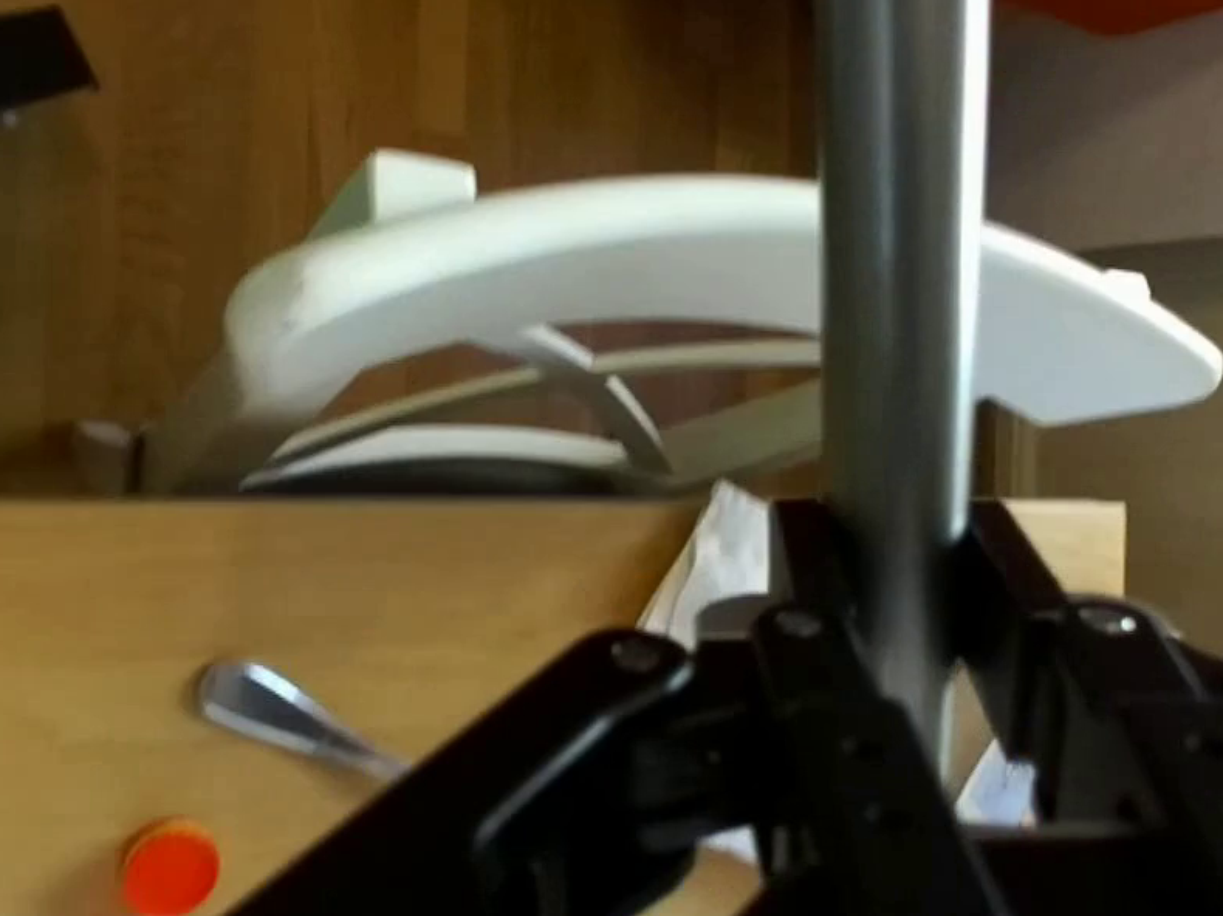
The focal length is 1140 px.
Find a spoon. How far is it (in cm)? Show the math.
Location: (254, 703)
Edge pixels: (200, 679), (371, 746)
Apparent size = √((371 - 200)² + (746 - 679)²) = 184 px
Real size ≈ 7.4 cm
Distance = focal length · real size / apparent size = 1140 · 7.4 / 184 = 45.8 cm
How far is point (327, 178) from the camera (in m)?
1.22
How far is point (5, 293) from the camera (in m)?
1.06
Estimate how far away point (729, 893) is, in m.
0.57
